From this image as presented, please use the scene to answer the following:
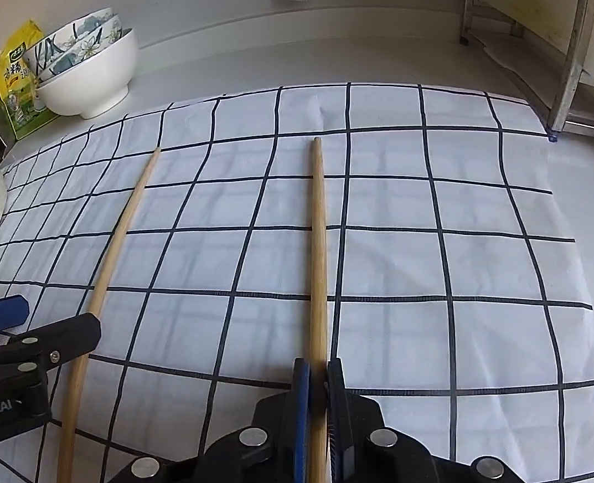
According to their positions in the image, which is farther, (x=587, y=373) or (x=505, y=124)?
(x=505, y=124)

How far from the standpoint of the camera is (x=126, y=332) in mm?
148

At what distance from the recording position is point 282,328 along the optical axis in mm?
137

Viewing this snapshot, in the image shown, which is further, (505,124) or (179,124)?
(179,124)

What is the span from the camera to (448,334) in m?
0.12

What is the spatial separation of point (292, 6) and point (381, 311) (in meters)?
0.37

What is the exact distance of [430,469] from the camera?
2.23 inches

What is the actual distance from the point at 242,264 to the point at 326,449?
0.09 meters

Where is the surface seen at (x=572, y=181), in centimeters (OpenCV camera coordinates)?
(18.0, -4.8, 17.0)

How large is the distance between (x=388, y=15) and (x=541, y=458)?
0.43 meters

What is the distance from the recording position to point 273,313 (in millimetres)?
142

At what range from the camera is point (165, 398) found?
125mm

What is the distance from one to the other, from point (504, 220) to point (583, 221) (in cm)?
6.1

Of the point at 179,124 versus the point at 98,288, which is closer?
the point at 98,288

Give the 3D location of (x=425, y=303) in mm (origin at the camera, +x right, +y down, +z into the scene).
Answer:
(53, 25, 132)

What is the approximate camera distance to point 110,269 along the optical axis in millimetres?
174

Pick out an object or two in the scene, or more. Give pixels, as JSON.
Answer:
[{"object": "metal rack", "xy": [536, 26]}]

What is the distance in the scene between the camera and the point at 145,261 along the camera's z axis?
0.569 ft
